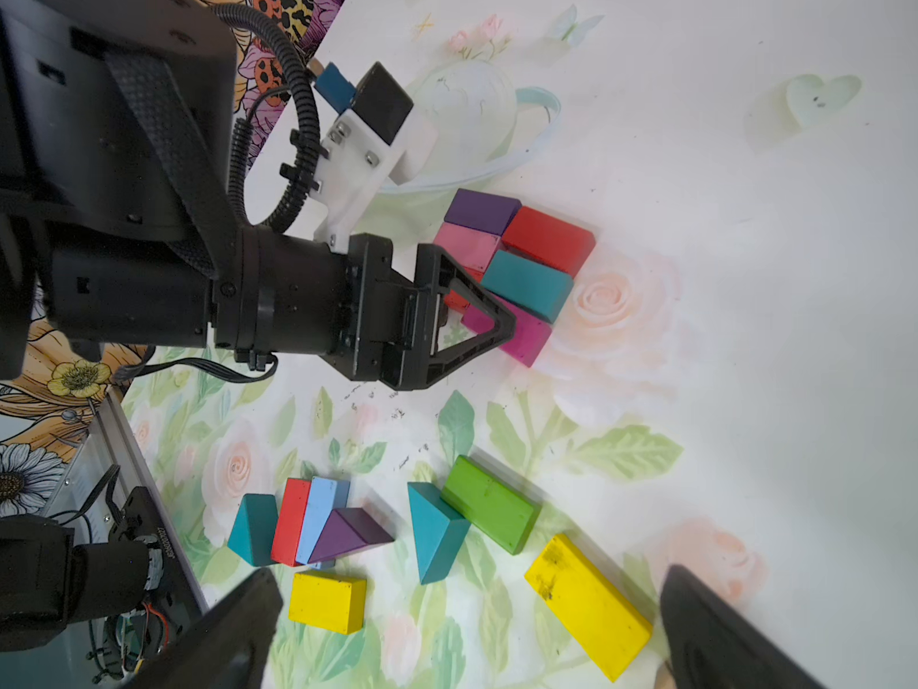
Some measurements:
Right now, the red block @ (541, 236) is 23 centimeters from the gripper tips.
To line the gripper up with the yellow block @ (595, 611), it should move 6 centimeters right and 11 centimeters down.
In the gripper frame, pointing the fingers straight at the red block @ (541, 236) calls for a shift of 5 centimeters right and 4 centimeters up.
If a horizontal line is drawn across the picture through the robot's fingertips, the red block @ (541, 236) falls above it.
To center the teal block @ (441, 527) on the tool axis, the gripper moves 2 centimeters left and 10 centimeters down.
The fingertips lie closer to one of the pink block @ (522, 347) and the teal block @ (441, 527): the teal block.
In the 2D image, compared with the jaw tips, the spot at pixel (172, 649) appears lower.
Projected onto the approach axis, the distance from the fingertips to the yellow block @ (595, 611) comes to 6 centimeters.
